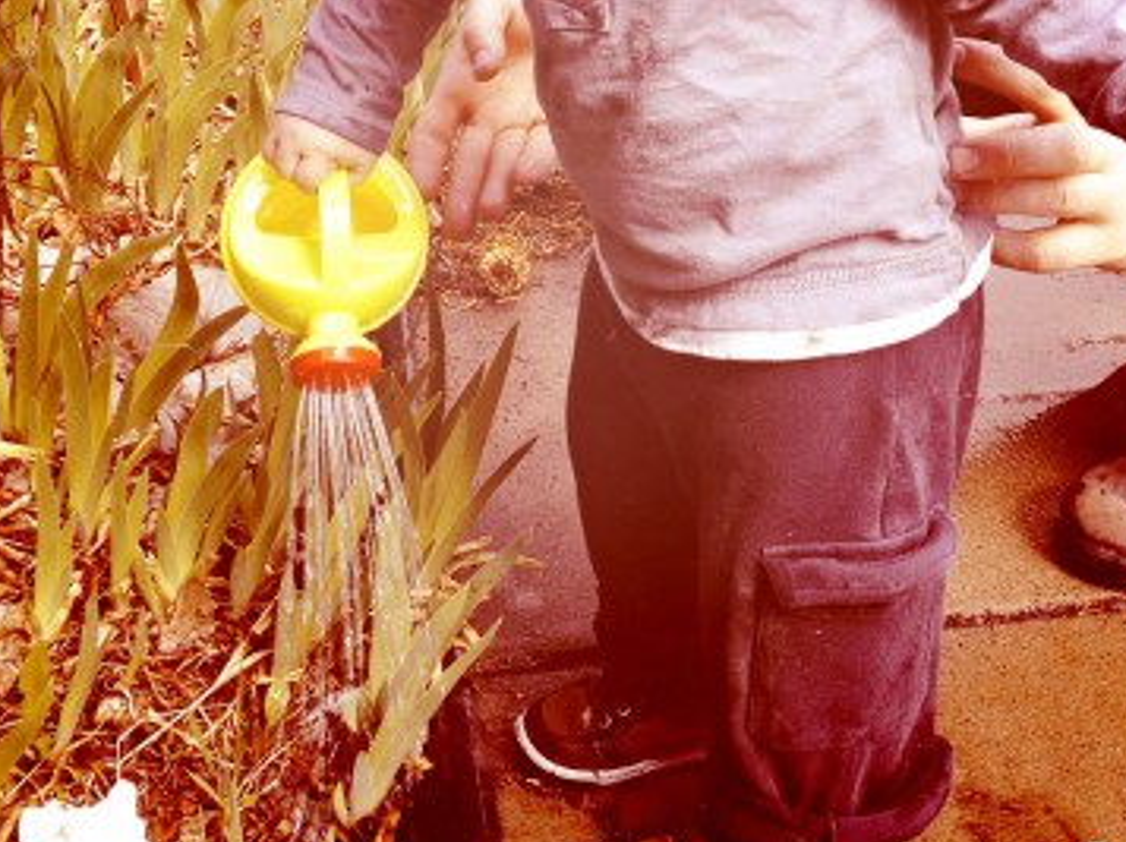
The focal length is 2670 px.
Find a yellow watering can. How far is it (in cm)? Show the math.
Position in the image: (326, 263)
Edge pixels: (263, 159), (361, 380)
Size in the image = √((361 − 263)² + (380 − 159)²) = 242 px
Actual size ≈ 11.5 cm
Distance from the camera = focal length × actual size / size in the image = 2670 × 11.5 / 242 = 126.9 cm
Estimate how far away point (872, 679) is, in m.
1.337
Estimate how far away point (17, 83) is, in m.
1.735
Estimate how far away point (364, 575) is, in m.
1.486
